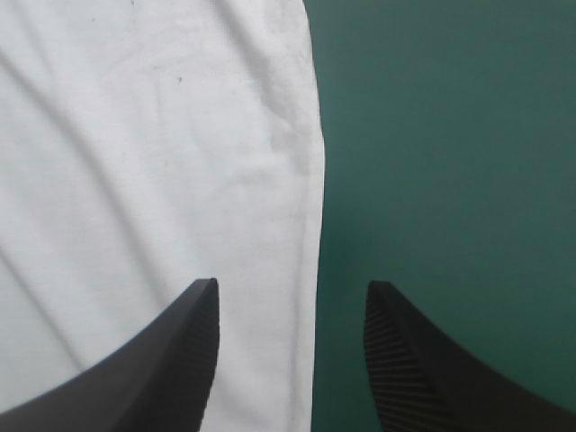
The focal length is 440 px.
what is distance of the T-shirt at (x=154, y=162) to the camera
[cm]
25.8 centimeters.
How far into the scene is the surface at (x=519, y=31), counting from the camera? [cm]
26.5 centimeters.
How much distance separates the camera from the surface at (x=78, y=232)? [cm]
26.3 centimeters.
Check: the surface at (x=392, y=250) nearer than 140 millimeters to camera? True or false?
False.
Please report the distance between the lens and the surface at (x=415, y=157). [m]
0.265 meters.
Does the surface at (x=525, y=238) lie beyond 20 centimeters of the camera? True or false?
True.
